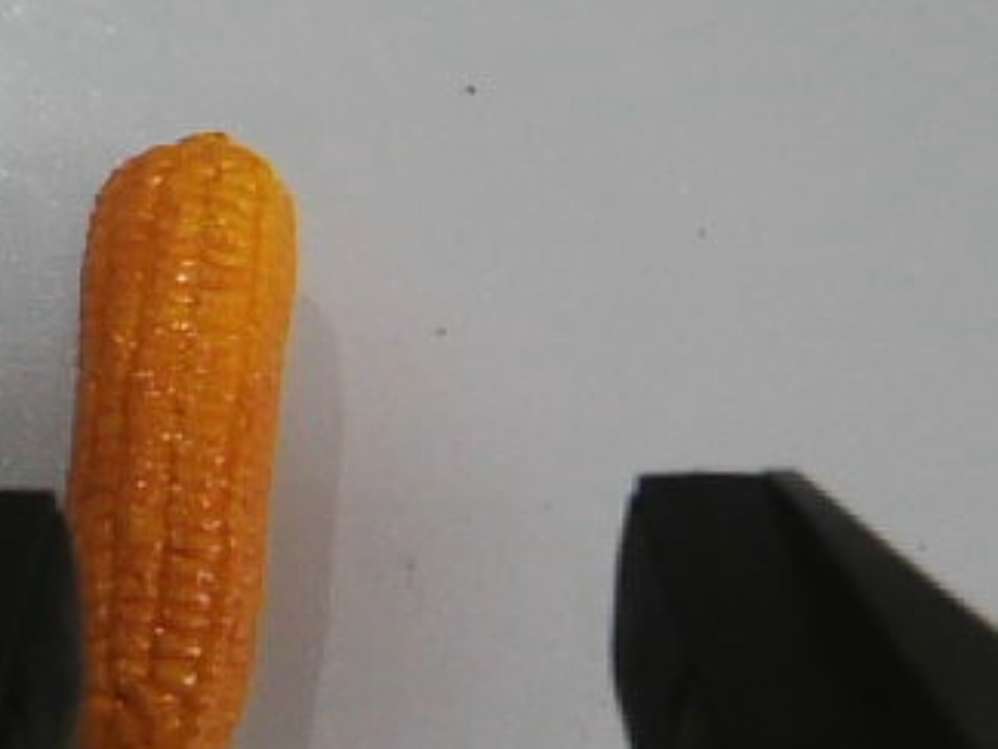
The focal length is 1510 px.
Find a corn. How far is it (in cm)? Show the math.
Position in the image: (189, 257)
Edge pixels: (69, 481), (269, 495)
Size in pixels = √((269 - 69)² + (495 - 481)²) = 200 px
Actual size ≈ 3.8 cm
Depth = focal length · actual size / size in pixels = 1510 · 3.8 / 200 = 28.7 cm
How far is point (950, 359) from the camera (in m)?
0.34
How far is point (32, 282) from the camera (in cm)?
34.6
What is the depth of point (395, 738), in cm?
30.3
